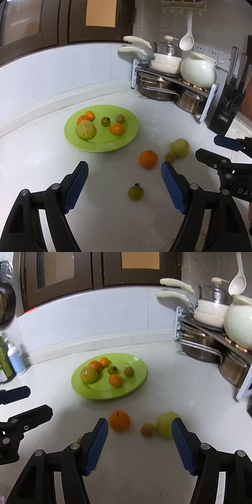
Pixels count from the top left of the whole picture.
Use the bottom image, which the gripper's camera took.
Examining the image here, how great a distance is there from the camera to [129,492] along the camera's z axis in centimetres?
14.7

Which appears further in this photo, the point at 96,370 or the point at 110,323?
the point at 110,323

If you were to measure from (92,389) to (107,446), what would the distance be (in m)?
0.162

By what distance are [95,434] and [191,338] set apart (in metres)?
0.426

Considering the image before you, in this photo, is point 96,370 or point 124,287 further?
point 124,287

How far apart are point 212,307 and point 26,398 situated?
664 millimetres

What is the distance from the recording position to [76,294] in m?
0.425

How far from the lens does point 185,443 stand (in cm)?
7.4

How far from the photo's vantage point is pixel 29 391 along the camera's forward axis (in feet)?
0.546

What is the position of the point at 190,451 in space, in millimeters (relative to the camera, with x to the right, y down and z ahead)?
(39, 45, 66)

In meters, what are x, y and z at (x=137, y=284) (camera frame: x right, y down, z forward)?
(0.040, -0.406, 0.472)

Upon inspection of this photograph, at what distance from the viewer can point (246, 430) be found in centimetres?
18.5

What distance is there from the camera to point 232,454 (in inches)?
2.17

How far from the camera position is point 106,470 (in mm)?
180

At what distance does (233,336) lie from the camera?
0.239 m

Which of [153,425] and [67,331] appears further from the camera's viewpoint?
[67,331]

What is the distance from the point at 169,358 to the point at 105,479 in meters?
0.415
